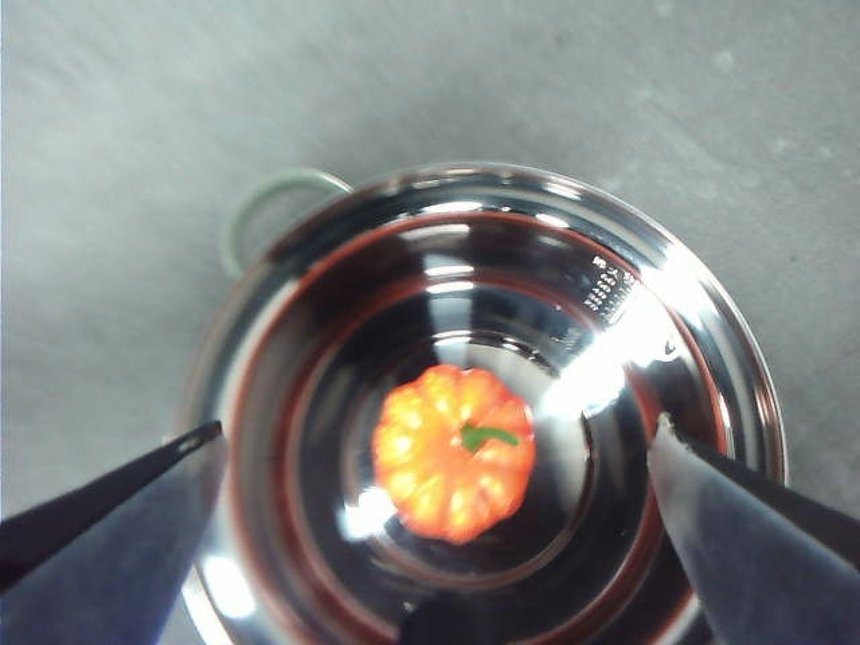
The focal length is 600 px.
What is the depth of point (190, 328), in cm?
39.3
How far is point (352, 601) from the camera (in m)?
0.281
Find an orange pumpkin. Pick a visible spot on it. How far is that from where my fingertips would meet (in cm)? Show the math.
Where the fingertips would meet: pixel (440, 437), depth ≈ 13.4 cm
Orange pumpkin: pixel (452, 436), depth ≈ 26.4 cm
Ahead = object depth - fingertip depth = 26.4 - 13.4 = 13.0 cm
Right of the fingertips ≈ 0.5 cm
Down from the fingertips ≈ 2.5 cm
Total distance = √(ahead² + right² + down²) = √(13.0² + 0.5² + 2.5²) = 13.2 cm
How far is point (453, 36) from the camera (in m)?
0.463
